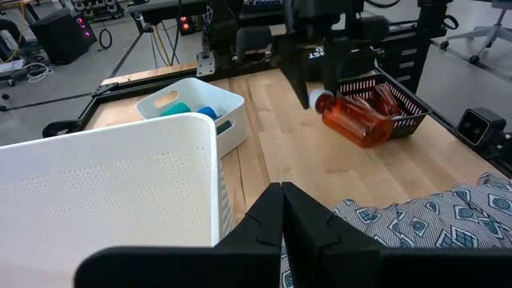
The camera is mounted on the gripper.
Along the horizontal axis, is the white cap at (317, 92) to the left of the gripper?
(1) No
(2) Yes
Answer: (1)
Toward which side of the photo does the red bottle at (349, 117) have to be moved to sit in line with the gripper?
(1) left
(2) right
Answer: (1)
